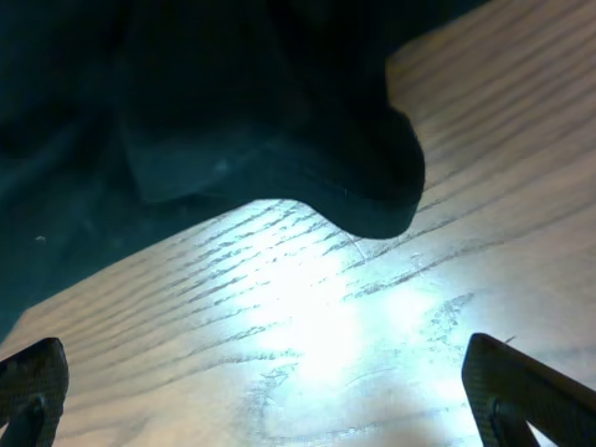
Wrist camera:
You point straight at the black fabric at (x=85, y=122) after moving 6 centimetres left and 4 centimetres up.
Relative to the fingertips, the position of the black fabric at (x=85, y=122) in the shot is higher.
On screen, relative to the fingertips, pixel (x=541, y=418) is lower.
